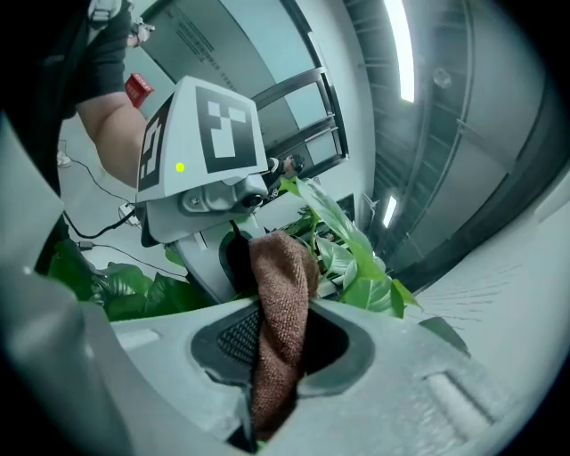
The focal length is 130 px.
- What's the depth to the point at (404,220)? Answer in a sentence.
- The point at (404,220) appears at a camera distance of 2.566 meters.
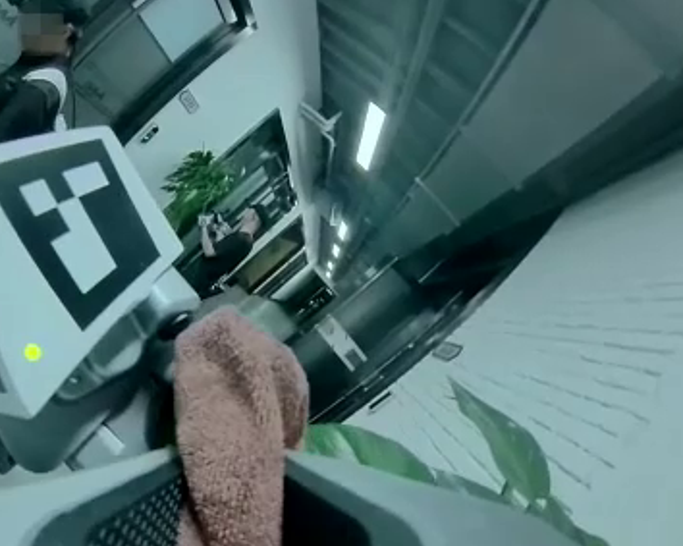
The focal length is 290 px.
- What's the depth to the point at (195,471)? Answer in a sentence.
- The point at (195,471) appears at a camera distance of 0.061 meters.
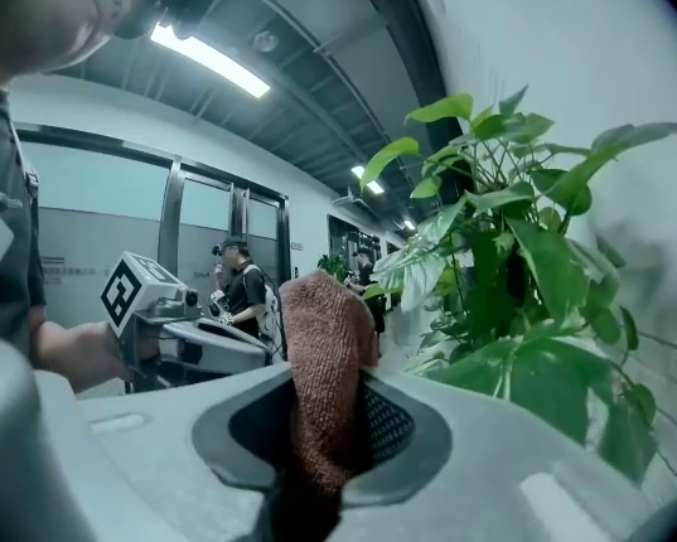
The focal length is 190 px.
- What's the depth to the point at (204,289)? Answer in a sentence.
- The point at (204,289) appears at a camera distance of 1.820 meters.
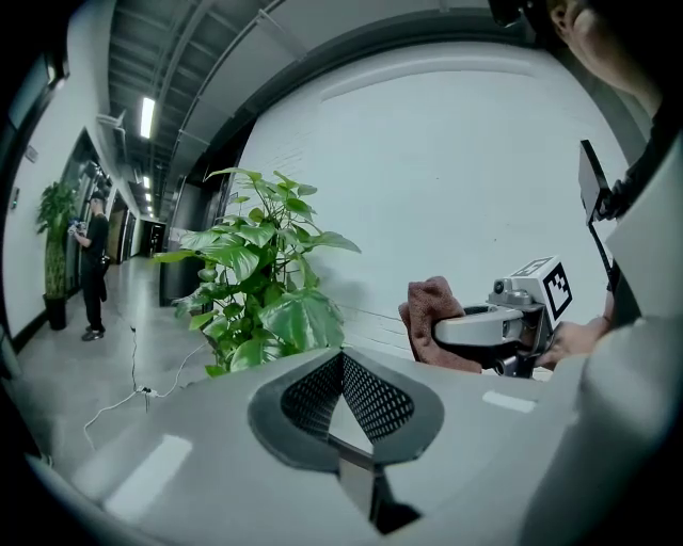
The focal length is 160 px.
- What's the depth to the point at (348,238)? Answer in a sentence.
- The point at (348,238) appears at a camera distance of 0.807 meters.
